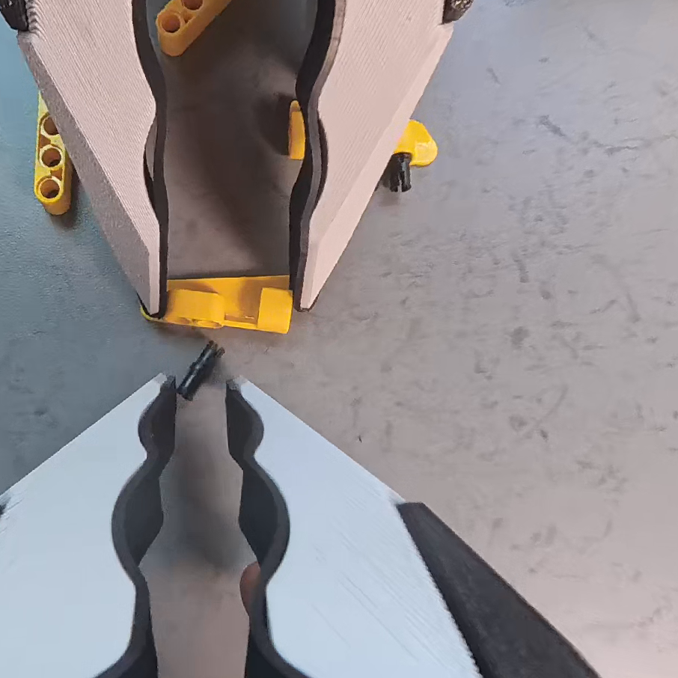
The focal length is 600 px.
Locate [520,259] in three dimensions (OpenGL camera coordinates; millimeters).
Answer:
(43, 18, -178)

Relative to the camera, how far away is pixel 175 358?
0.15 m

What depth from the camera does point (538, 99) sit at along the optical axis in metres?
0.19

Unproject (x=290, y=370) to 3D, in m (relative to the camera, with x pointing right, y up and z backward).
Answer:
(-0.015, -0.010, -0.160)

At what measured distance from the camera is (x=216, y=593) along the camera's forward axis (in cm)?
14.4

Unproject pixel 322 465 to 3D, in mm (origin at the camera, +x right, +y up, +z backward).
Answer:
(-4, -23, -103)

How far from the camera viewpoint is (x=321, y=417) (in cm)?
15.9

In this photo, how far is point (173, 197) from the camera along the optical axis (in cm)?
16.2

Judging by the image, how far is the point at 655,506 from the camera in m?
0.17

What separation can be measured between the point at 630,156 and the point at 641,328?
0.05m

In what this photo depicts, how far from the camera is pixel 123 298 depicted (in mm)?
154

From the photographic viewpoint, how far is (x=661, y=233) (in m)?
0.19

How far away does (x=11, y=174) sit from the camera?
0.15 m
